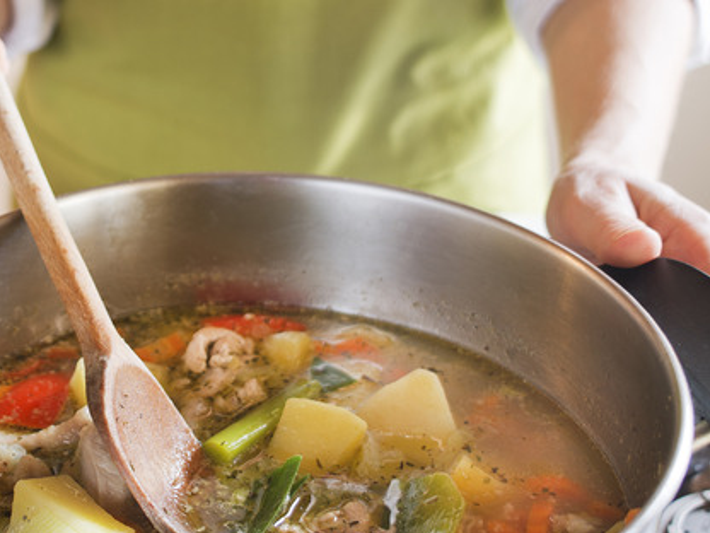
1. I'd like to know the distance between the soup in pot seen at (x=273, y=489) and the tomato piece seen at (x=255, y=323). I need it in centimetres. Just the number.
13.4
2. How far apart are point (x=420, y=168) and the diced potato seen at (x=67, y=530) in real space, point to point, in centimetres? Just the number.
40.1
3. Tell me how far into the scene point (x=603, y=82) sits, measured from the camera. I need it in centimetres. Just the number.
73.4
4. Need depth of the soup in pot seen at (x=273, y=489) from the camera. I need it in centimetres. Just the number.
57.2
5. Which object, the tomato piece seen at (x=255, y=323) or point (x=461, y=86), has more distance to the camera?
point (x=461, y=86)
